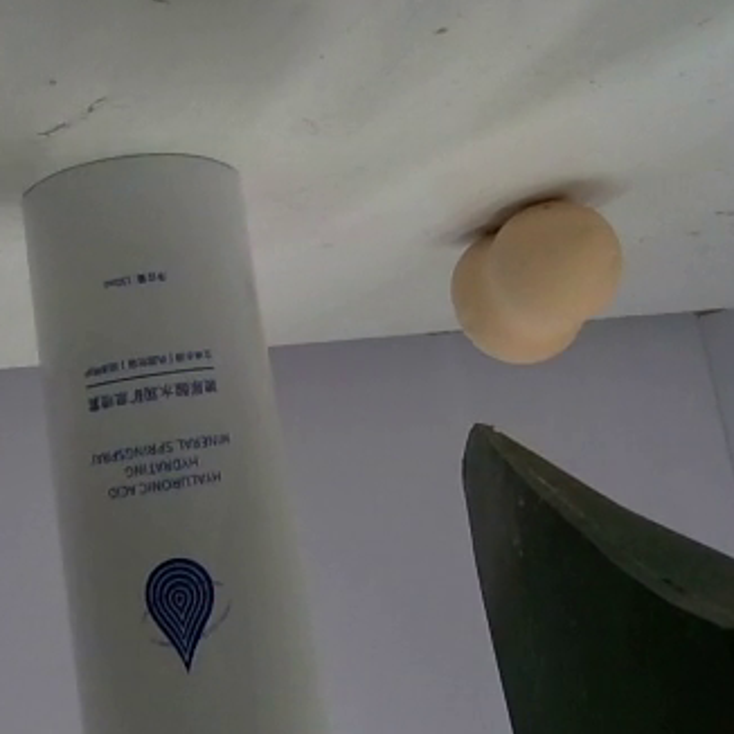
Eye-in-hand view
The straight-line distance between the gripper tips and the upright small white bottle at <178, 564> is 2.4 centimeters.
